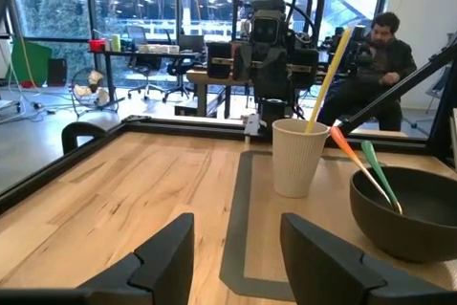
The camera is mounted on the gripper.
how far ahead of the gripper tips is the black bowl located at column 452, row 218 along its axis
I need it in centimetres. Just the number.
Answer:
23.8
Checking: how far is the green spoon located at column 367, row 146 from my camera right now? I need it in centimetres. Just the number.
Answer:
42.0
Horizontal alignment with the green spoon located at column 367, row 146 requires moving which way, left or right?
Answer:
right
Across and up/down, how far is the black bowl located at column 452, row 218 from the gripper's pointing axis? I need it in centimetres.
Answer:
right 28.4, down 12.2
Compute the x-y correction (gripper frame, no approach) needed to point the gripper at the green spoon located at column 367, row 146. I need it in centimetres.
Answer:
right 20.1, down 5.2
